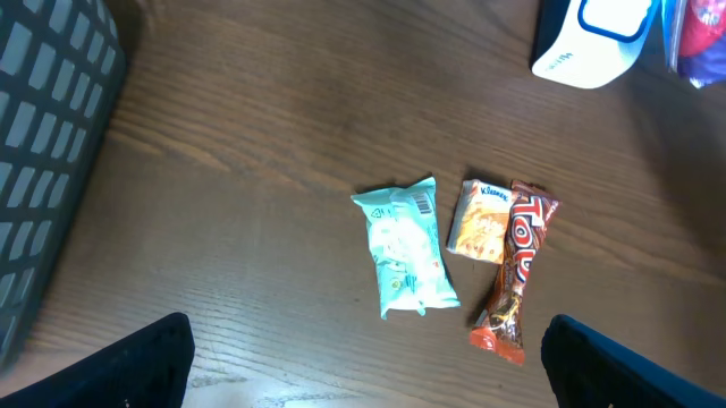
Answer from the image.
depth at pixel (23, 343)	31 centimeters
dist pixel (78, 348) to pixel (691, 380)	64 centimeters
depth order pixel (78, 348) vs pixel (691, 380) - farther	pixel (691, 380)
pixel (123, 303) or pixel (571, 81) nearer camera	pixel (123, 303)
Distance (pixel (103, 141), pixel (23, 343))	18 centimeters
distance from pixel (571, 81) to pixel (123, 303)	50 centimeters
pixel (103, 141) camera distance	33 centimeters
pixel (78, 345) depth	31 centimeters
